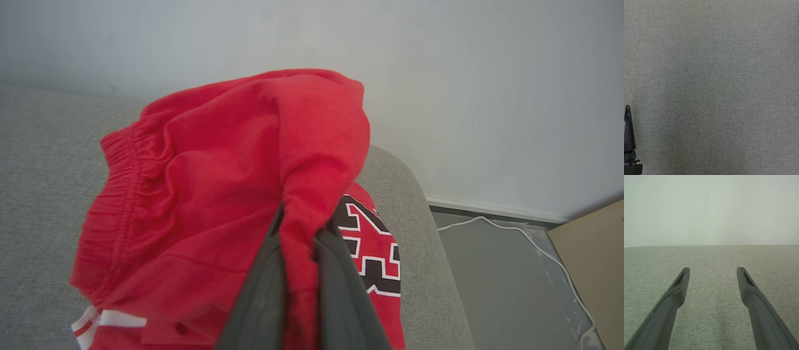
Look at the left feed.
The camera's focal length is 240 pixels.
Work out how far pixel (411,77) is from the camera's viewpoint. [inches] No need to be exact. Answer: 18 inches
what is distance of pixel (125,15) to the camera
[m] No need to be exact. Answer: 0.36 metres
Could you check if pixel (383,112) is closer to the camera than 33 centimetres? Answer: No
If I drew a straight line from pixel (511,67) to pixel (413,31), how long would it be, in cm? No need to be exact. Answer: 22 centimetres
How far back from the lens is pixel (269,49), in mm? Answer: 406 millimetres
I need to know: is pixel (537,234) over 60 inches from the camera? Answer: No
